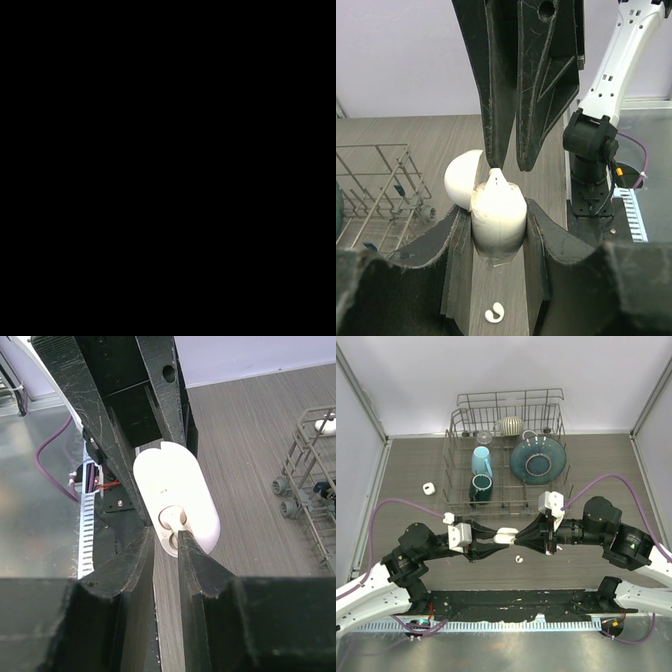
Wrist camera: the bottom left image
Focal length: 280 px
- how far sideways is the white earbud at (172, 518) from the tool tip
- Approximately 0.4 centimetres to the right.
- How far sideways must you move the gripper to be aligned with the case at (190, 485)?
- Estimate: 1.3 centimetres to the right.
- If the hand keeps moving straight where it points, how far until the fingertips are level with the white earbud at (172, 518)?
- The white earbud at (172, 518): 1.0 centimetres.
- Tell me whether the jaws would still fall short of the case at (190, 485) once pushed 3 centimetres along their axis.
- No.
